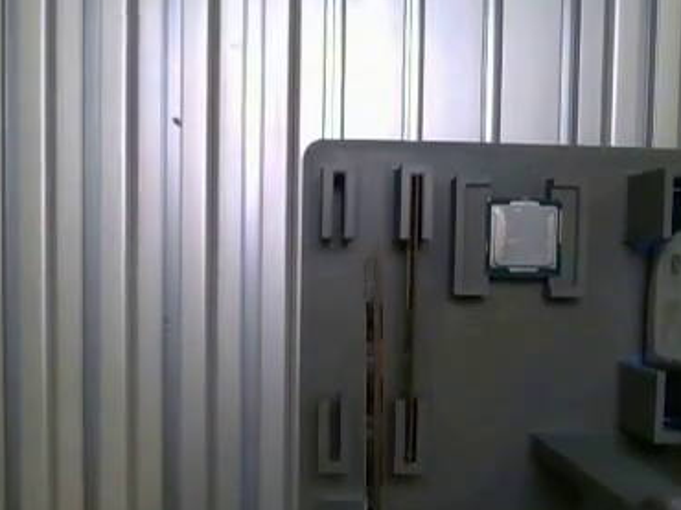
(1) How wide is the square silver processor chip at (525,227), so I know how far to open the claw? Tell me briefly.
Solution: 1.3 inches, roughly.
(2) How far does the camera sit from the square silver processor chip at (525,227)? Tell me briefly.
Solution: 13.6 inches or so.
